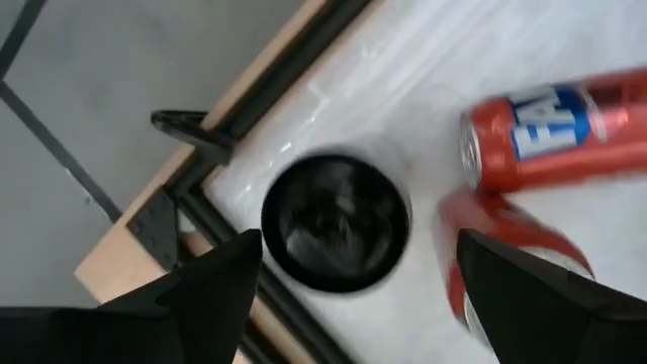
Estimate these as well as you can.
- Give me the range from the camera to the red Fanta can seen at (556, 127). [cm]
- 17.8 cm.
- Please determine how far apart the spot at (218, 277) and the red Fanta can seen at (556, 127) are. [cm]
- 19.1 cm.
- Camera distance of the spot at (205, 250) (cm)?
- 31.7 cm.
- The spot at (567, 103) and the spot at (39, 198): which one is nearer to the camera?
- The spot at (567, 103).
